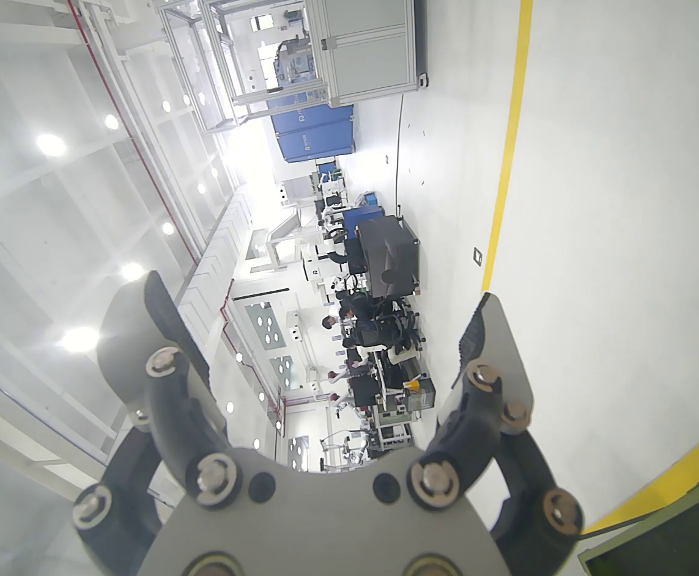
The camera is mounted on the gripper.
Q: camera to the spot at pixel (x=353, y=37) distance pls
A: about 2.24 m
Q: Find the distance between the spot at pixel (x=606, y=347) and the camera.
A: about 1.25 m
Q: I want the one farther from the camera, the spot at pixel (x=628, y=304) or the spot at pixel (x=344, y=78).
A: the spot at pixel (x=344, y=78)
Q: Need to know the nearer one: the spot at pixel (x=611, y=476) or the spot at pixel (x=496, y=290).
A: the spot at pixel (x=611, y=476)
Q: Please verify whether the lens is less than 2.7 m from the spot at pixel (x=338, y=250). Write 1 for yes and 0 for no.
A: 0
